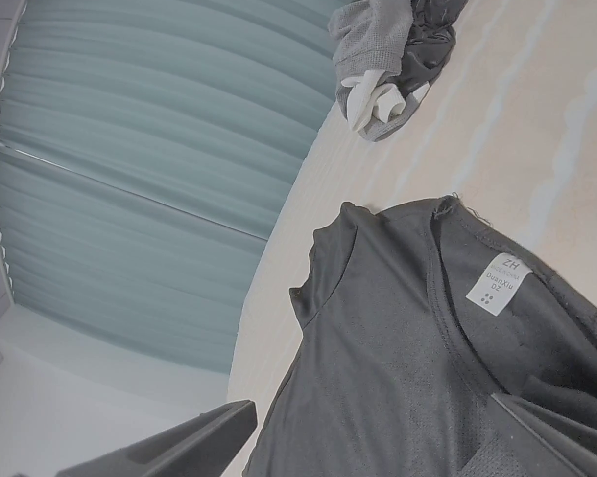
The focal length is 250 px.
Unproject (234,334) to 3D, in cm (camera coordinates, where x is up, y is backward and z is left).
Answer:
(-83.2, -220.4, 60.0)

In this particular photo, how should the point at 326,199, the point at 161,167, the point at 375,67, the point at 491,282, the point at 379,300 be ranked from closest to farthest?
the point at 491,282, the point at 379,300, the point at 375,67, the point at 326,199, the point at 161,167

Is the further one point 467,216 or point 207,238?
point 207,238

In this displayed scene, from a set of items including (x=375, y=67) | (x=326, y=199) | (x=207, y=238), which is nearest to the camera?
(x=375, y=67)

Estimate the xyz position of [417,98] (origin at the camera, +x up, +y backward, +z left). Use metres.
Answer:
(0.178, -0.271, -0.135)

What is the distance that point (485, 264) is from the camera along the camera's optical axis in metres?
0.107

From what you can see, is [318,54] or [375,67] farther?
[318,54]

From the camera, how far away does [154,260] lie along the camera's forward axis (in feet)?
5.993

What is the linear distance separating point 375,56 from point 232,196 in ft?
4.976

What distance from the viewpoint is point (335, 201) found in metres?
0.438

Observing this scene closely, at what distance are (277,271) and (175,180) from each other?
121.6cm

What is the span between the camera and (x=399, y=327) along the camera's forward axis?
0.155 m

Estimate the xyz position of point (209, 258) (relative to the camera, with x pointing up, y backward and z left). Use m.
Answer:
(-0.129, -1.852, 0.647)

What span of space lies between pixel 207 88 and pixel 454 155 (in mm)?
1629

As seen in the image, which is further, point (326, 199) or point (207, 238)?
point (207, 238)

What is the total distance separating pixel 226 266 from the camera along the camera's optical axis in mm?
1891

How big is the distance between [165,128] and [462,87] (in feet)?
5.562

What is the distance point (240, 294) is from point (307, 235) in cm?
160.1

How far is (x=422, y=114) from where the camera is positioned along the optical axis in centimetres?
25.6

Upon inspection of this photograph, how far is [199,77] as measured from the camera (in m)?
1.387

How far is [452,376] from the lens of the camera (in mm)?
100

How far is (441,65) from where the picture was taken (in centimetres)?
25.0

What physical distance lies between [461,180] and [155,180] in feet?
5.936
